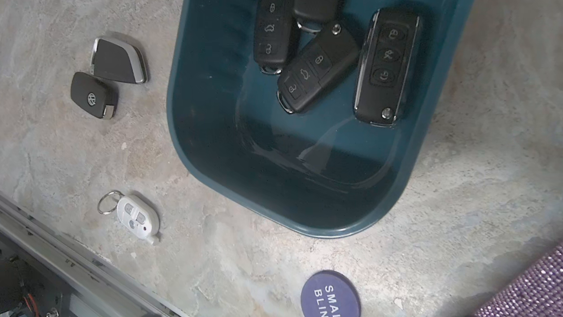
If you covered the half of the photo that doesn't show the white remote, which half would stay visible, right or left?
left

If x runs from the photo's left edge rightward, is the car key at <396, 25>'s x minus the white remote's x negative?
no

To hide the car key at <396, 25>, which half of the photo should you cover, the left or right?
right

Stretching a string straight from the camera to each, which of the car key at <396, 25> or the white remote needs more string?
the white remote

To crop the white remote out of the photo while keeping the car key at <396, 25>, which edge should you trim from: top or bottom?
bottom

